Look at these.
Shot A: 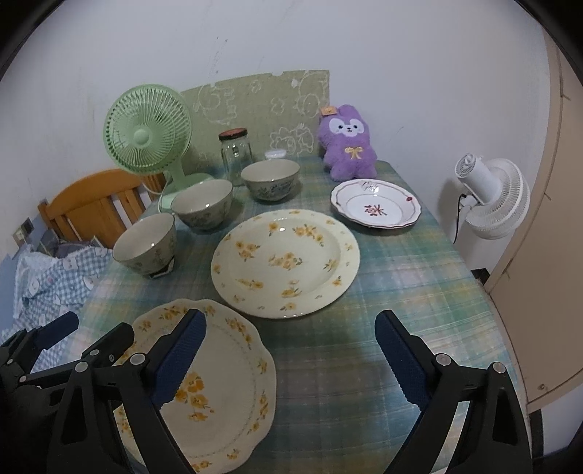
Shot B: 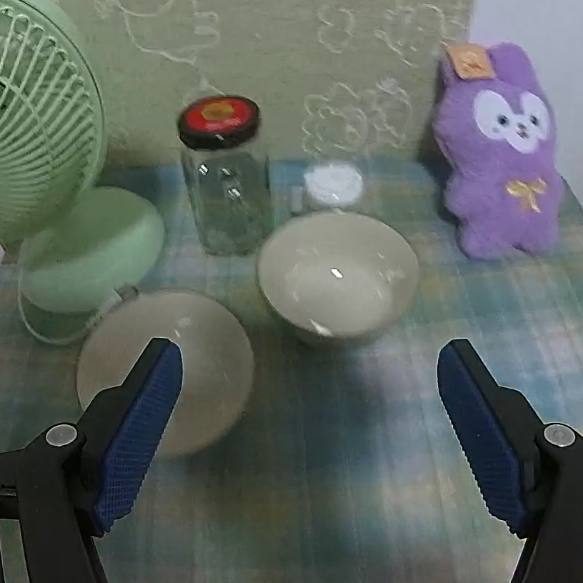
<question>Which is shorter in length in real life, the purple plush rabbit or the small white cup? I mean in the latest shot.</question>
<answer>small white cup</answer>
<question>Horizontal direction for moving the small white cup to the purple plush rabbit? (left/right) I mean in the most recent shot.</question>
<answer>right</answer>
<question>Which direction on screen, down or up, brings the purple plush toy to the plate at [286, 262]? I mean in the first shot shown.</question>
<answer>down</answer>
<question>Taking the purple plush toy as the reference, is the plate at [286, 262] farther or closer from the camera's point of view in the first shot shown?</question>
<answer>closer</answer>
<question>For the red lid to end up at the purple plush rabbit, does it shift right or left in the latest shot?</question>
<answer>right</answer>
